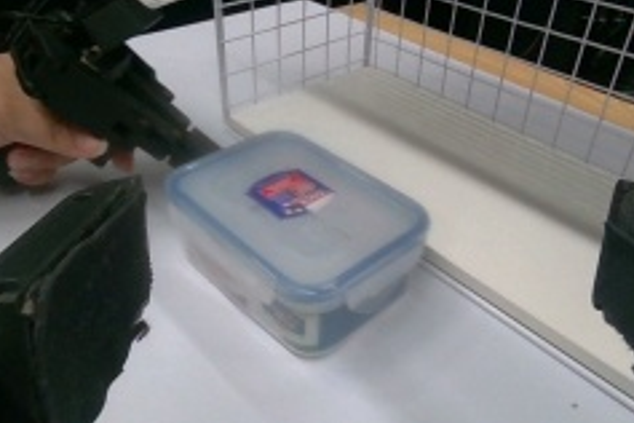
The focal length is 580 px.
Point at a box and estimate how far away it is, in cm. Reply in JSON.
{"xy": [300, 234], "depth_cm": 27.2}
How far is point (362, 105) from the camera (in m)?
0.46
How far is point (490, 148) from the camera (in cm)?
41.3
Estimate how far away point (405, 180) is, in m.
0.38
